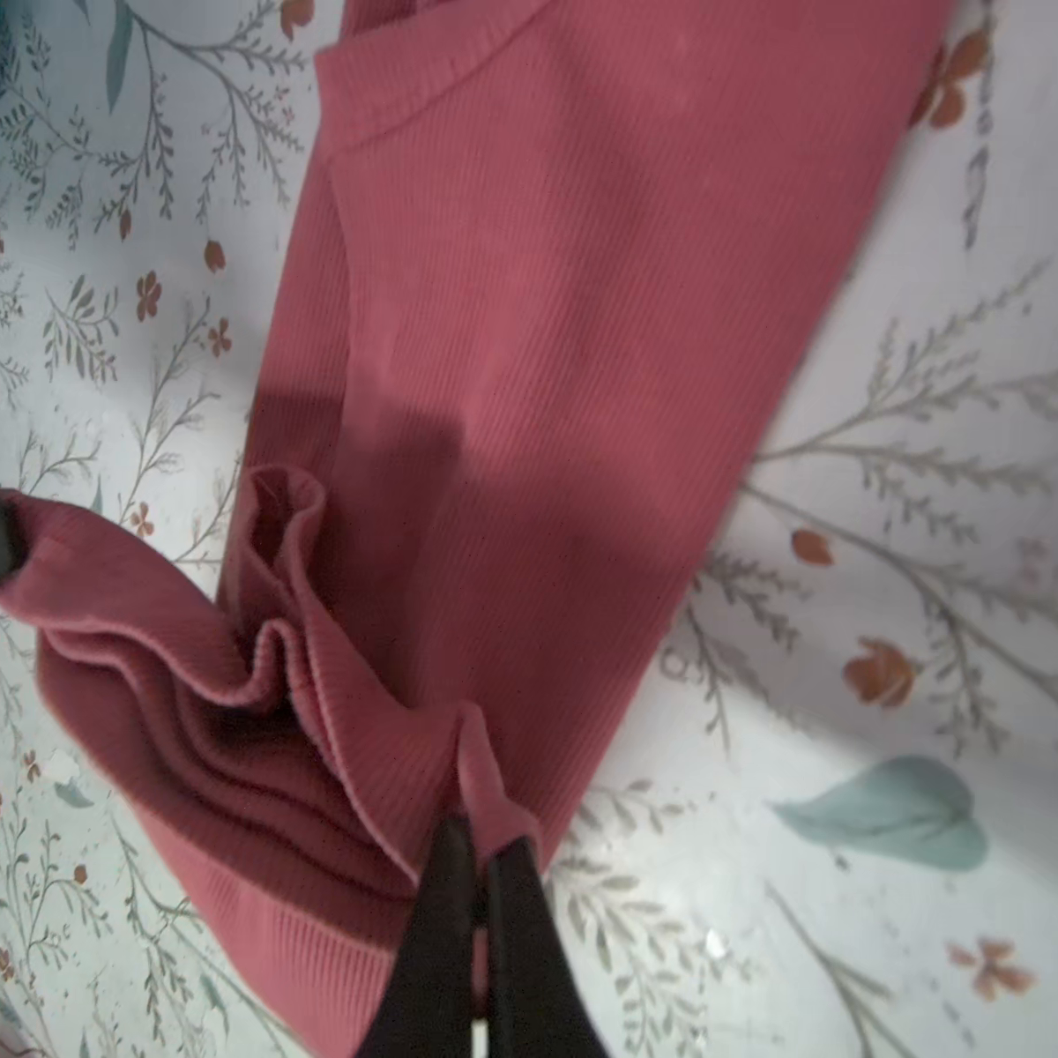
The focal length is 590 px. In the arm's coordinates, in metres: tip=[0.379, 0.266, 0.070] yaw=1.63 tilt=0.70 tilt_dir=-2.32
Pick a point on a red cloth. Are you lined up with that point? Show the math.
Red cloth: pixel (590, 182)
Spot straight below the gripper: (574, 759)
Gap right in the picture: about 0.010 m
Gap up in the picture: about 0.112 m
Picture right, in the arm's axes = (cos(yaw), sin(yaw)) = (cos(1.63), sin(1.63)) = (-0.059, 0.998)
Picture up, in the arm's axes = (-sin(yaw), cos(yaw)) = (-0.998, -0.059)
Move = gap right * picture right + gap up * picture up = 0.010 * (-0.059, 0.998) + 0.112 * (-0.998, -0.059) = (-0.112, 0.003) m
Target = tip + move = (0.379, 0.266) + (-0.112, 0.003) = (0.267, 0.269) m
Distance to move = sqrt((-0.112)^2 + 0.003^2) = 0.112 m
Lined up (within 0.02 m)? 0.112 >= 0.02, so no
